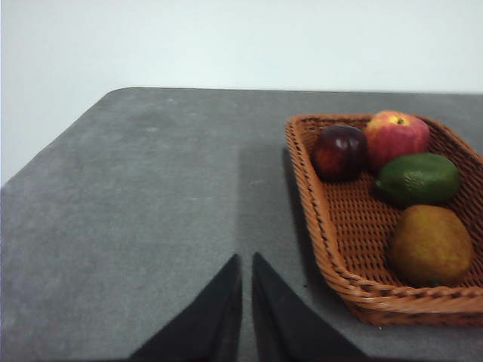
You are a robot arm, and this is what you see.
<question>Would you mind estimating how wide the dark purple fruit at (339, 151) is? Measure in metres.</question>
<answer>Roughly 0.059 m.</answer>
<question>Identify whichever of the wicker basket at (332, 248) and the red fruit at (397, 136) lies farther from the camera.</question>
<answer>It's the red fruit.</answer>
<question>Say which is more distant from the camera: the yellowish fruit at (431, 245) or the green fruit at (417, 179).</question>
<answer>The farther one is the green fruit.</answer>
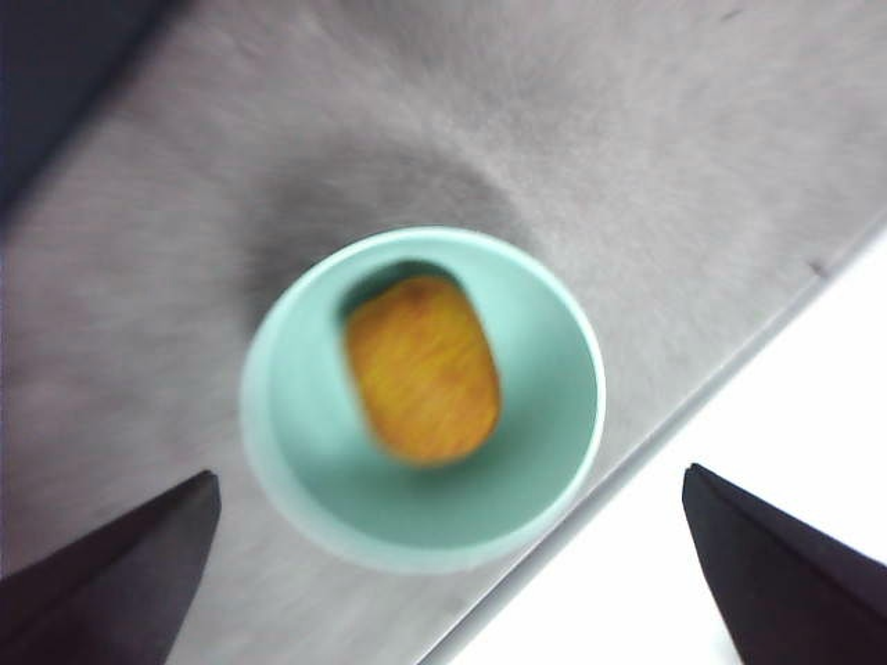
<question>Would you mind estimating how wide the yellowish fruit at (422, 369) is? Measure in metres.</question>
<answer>Roughly 0.052 m.</answer>
